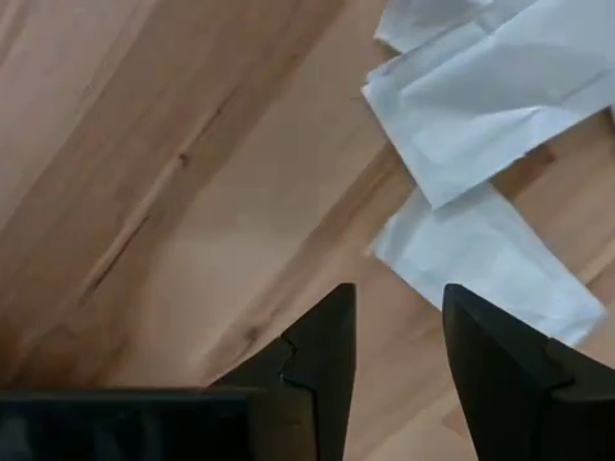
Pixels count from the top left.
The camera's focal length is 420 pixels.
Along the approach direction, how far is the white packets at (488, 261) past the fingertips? Around 27 millimetres to go.
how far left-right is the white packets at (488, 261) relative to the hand 30 millimetres to the right, approximately.
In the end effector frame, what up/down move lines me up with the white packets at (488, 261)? 1 millimetre up in the wrist view.
